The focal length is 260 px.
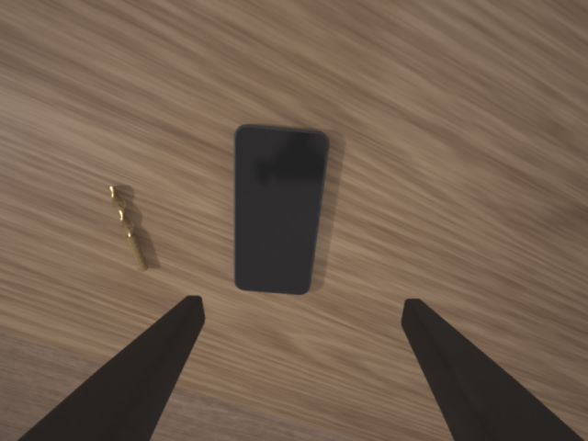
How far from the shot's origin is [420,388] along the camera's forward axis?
301 mm

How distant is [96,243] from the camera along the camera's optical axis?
0.234 m

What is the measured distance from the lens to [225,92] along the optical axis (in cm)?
18.6

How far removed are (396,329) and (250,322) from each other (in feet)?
0.501

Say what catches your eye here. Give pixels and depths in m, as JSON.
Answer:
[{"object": "phone", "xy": [277, 206], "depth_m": 0.210}]

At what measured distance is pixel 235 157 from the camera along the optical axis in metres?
0.195

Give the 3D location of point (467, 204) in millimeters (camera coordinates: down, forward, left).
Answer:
(-14, 215, -145)

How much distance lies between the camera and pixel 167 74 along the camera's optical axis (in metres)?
0.182

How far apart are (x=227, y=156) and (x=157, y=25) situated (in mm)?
94

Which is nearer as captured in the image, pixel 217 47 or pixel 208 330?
pixel 217 47

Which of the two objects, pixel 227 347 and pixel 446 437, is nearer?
pixel 227 347

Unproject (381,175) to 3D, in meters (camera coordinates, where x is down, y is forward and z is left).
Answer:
(-0.036, 0.207, -0.071)

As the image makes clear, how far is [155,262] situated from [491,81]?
1.013 ft

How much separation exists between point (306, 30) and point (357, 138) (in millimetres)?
80

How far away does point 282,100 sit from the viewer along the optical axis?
188 mm

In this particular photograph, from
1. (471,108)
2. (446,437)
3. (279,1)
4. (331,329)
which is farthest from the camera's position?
(446,437)

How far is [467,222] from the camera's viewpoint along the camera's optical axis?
0.727 ft

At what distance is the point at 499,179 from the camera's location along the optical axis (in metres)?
0.207
